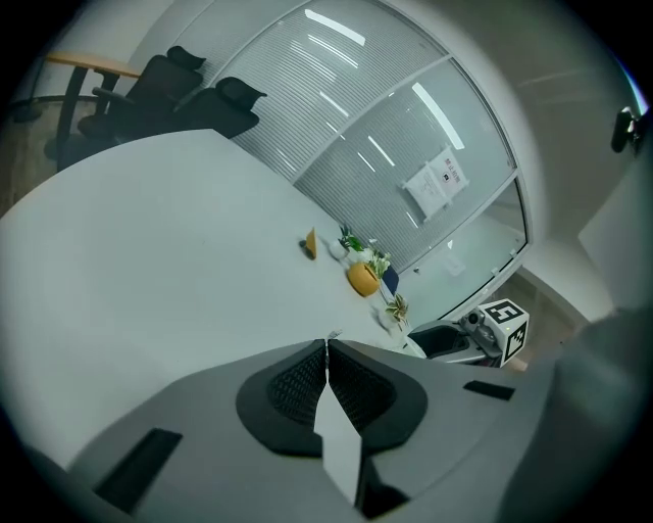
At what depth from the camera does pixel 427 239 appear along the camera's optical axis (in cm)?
110.1

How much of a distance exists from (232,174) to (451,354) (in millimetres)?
551

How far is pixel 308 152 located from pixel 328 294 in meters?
0.997

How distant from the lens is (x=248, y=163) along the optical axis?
0.464 m

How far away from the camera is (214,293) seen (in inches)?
5.06

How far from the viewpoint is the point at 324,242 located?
19.31 inches

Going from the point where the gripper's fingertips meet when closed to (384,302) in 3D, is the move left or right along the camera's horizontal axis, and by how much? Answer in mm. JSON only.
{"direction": "right", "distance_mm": 209}

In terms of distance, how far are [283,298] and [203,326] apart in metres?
0.104

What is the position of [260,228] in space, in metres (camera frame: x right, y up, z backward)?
(-0.118, 0.065, -0.267)

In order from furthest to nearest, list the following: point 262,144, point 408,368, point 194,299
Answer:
point 262,144 > point 194,299 > point 408,368

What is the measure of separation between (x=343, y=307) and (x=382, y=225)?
3.117 feet

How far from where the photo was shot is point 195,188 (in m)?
0.190

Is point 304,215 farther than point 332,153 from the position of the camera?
No

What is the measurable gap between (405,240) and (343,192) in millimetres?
603

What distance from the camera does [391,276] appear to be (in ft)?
3.243

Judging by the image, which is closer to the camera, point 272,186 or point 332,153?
point 272,186

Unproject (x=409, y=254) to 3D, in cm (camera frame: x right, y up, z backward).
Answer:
(69.2, 7.2, -117.5)

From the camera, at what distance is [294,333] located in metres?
0.171

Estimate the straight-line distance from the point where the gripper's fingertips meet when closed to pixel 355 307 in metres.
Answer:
0.243

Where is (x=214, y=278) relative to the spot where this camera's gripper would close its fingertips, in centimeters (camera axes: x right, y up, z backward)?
(-12.1, 3.8, -2.9)

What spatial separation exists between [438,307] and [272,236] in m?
1.997

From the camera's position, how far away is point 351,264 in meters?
0.559

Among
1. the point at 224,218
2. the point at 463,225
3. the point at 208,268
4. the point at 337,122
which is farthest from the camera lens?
the point at 463,225

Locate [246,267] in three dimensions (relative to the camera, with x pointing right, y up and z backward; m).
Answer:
(-0.100, -0.004, -0.183)

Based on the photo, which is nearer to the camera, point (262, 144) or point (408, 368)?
point (408, 368)

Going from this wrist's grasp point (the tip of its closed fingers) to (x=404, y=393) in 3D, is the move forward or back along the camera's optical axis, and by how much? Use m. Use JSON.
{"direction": "back", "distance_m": 0.068}

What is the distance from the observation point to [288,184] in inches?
27.07
